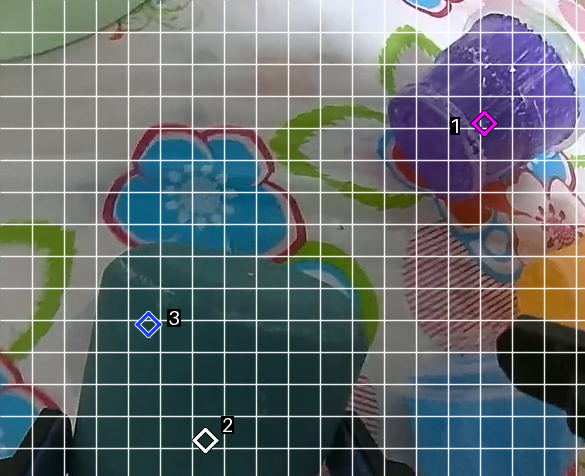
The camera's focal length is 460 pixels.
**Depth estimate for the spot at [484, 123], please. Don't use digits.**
seventeen centimetres

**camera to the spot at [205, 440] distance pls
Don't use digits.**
eight centimetres

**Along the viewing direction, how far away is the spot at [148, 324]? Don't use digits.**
eight centimetres

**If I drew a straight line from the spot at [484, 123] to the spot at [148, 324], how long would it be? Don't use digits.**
fifteen centimetres

